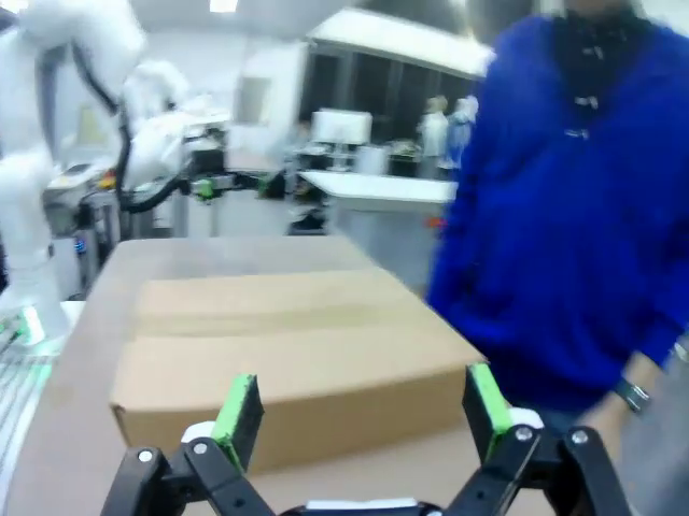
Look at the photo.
Query: Give the depth of the box at x=361, y=413 relative to the camera.
Result: It's about 34.4 centimeters away.
Query: From the camera, how far is pixel x=443, y=387?
Result: Looks like 37.5 centimeters.
Query: What's the depth to pixel x=347, y=130?
Result: It's 540.8 centimeters away.
Query: What's the range from the camera to pixel x=443, y=187?
Result: Roughly 236.6 centimeters.
Query: What's the camera depth reading for pixel x=157, y=390?
Result: 26.9 centimeters, roughly.
Query: From the box at x=361, y=413, how far is pixel x=219, y=391?
Result: 13.2 centimeters or so.
Query: Find the distance between pixel x=388, y=362 and pixel x=157, y=390.
Result: They're about 20.8 centimeters apart.
Query: Measure how far pixel x=18, y=191 and pixel x=347, y=130 are from each other.
Result: Somewhere around 526.3 centimeters.
